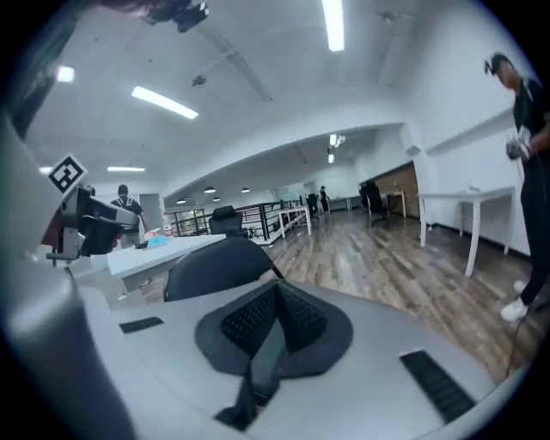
Along the camera's viewing axis, the surface at x=223, y=159 is three hundred twenty-nine centimetres out.
Along the camera's viewing axis, the surface at x=303, y=106 is two hundred thirty-six centimetres out.
The additional distance from the camera to the surface at x=270, y=141, beyond the surface at x=337, y=259, is one hundred one centimetres.
By my estimate, the surface at x=307, y=111 is two hundred thirty-five centimetres from the camera.
From where the picture was taken, the surface at x=251, y=106 is about two hundred seventy centimetres away.
Seen from the camera, the surface at x=222, y=118 lies at a depth of two hundred ninety-seven centimetres.
